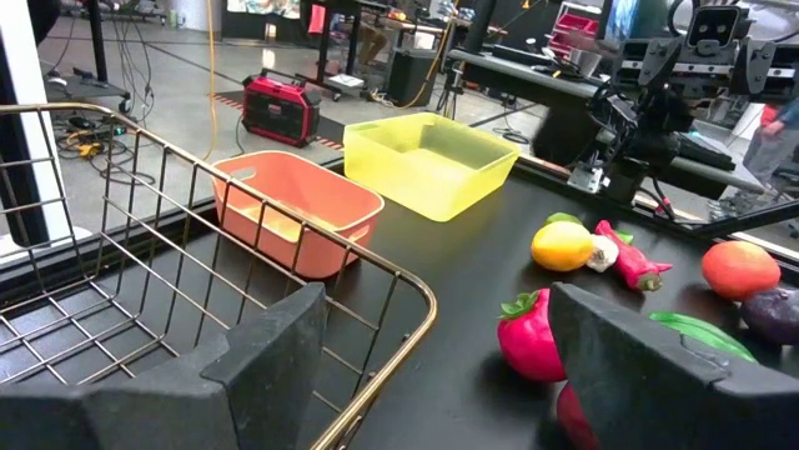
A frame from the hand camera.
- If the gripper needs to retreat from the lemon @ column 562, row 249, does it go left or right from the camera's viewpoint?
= left
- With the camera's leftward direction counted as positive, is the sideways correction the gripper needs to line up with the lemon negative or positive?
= negative
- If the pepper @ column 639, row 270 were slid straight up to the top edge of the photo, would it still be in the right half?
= yes
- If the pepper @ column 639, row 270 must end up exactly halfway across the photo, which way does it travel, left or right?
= left
